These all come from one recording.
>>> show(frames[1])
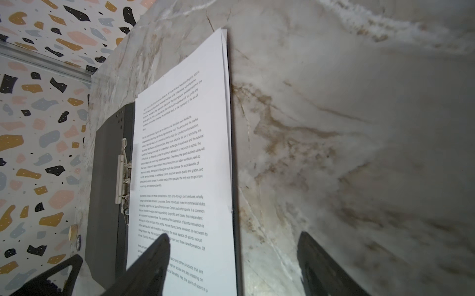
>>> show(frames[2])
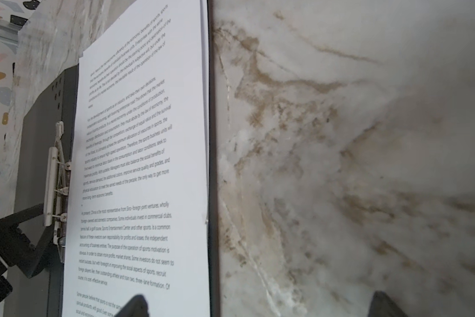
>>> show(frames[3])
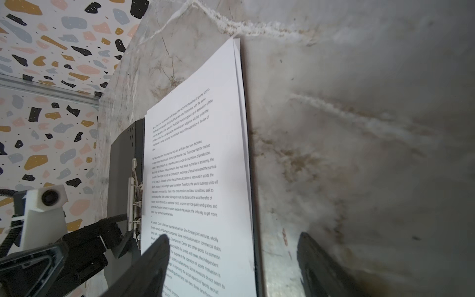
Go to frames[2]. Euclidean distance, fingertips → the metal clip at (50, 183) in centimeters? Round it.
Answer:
26
